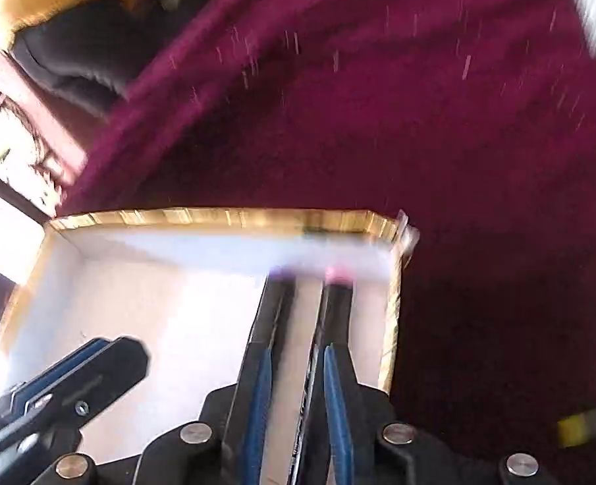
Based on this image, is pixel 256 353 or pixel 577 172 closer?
pixel 256 353

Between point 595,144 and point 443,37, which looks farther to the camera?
point 443,37

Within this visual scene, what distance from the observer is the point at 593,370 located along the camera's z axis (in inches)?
5.29

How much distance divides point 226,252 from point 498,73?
21.7 cm

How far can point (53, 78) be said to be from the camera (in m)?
0.804

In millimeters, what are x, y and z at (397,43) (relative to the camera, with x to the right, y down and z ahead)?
(79, -158, 290)

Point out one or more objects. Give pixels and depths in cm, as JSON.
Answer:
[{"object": "pink-tip marker", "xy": [315, 414], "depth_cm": 16.1}]

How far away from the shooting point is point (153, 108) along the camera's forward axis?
35.8cm

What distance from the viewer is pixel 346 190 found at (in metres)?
0.233

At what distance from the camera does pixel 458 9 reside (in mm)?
293

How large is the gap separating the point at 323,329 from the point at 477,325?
0.231 feet

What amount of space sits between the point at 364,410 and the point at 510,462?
3.7 cm

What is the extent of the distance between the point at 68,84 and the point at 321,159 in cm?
91.2

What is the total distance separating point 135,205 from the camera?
0.941ft

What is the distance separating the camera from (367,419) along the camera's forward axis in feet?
0.288

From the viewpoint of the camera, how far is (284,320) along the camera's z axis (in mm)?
193

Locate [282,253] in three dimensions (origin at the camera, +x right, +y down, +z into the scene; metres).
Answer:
(-0.007, 0.005, 0.197)

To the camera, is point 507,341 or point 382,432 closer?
point 382,432
